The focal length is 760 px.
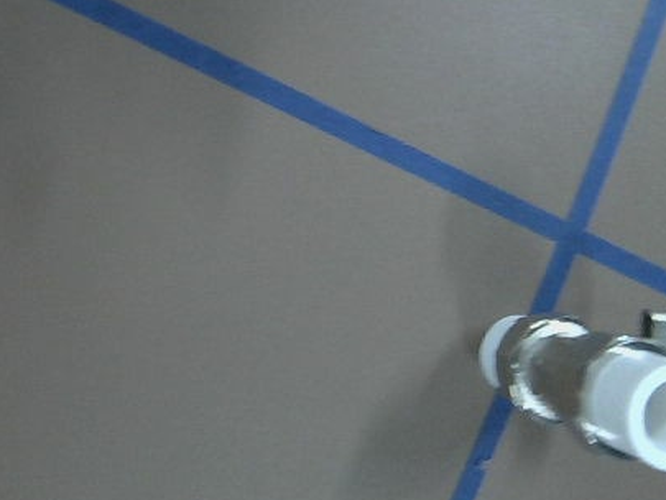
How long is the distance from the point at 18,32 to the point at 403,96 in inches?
5.87

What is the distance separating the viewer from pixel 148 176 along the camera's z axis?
286 mm

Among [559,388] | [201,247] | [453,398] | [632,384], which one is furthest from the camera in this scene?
[453,398]

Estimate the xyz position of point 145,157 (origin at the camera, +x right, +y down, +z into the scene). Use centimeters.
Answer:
(-7.1, -3.5, 28.6)

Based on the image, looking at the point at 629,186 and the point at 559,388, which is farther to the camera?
the point at 629,186

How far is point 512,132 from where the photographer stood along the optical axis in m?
0.320

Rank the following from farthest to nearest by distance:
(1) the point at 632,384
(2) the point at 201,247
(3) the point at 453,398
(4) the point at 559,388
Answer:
(3) the point at 453,398 → (2) the point at 201,247 → (4) the point at 559,388 → (1) the point at 632,384

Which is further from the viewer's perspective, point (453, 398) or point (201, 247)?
point (453, 398)

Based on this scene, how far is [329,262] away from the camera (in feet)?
1.000

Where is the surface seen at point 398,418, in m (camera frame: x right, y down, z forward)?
(0.027, 0.069, 0.316)

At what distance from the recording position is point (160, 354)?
0.955 ft

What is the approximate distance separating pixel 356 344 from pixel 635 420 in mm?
111

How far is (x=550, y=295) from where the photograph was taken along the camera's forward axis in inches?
12.92

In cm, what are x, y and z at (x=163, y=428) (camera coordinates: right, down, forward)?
(-6.6, 6.9, 29.3)

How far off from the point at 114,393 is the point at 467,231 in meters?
0.155

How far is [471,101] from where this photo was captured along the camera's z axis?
1.034 feet

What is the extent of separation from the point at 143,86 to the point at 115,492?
0.512 ft

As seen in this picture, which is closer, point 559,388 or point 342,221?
point 559,388

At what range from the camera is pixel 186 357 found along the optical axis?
0.963 feet

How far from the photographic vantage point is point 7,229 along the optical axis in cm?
27.5

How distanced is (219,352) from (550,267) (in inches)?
5.61

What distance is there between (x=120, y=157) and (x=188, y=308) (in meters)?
0.063

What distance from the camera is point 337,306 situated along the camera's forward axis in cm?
30.7
